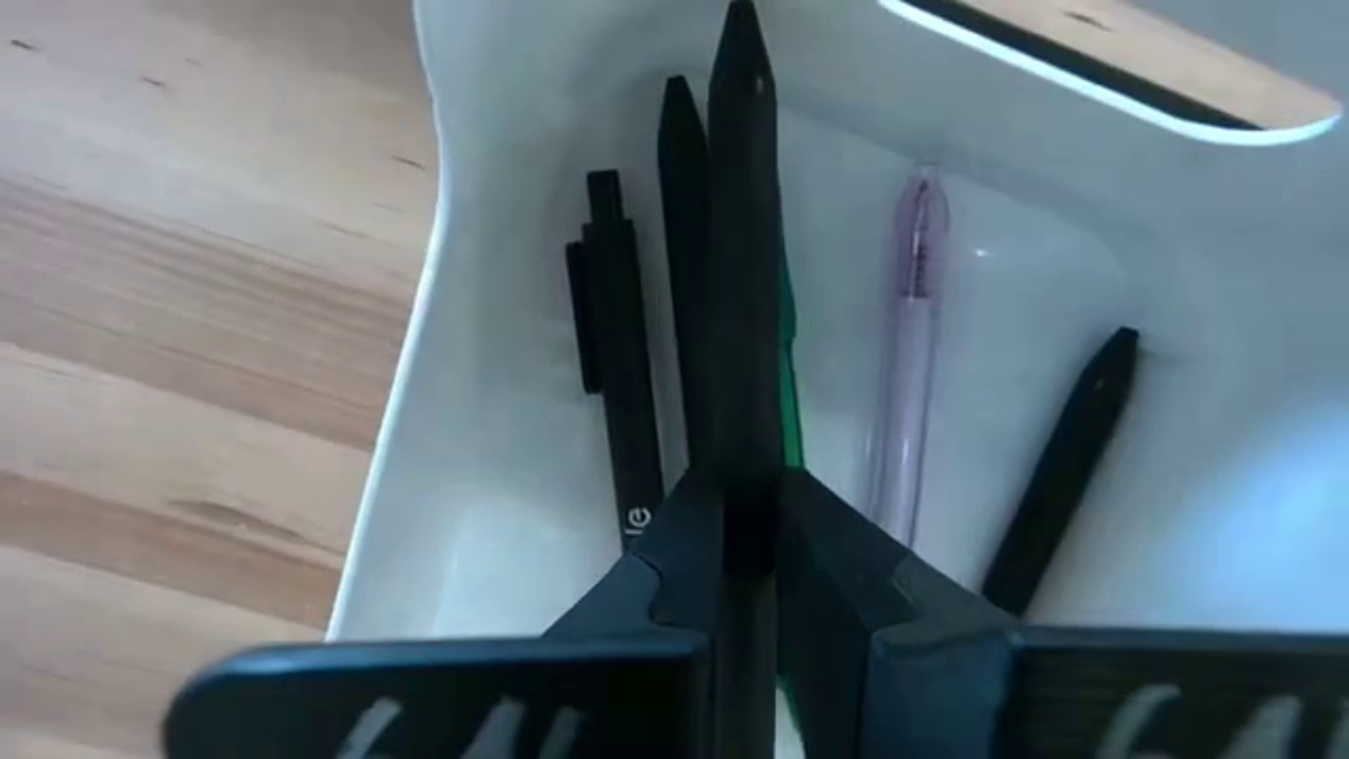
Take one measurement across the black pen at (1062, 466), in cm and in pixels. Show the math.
Actual span ≈ 1.2 cm
Opposite edges: (1042, 457), (1089, 480)
Span in the image = √((1089 − 1042)² + (480 − 457)²) = 52 px
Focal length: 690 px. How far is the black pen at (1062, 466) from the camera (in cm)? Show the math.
Depth = focal length × actual span ÷ span in the image = 690 × 1.2 ÷ 52 = 15.9 cm
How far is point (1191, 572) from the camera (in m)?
0.151
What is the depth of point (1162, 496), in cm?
15.3
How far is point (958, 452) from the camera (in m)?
0.153
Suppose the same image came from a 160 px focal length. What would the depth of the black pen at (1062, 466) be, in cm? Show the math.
Depth = focal length × actual span ÷ span in the image = 160 × 1.2 ÷ 52 = 3.7 cm
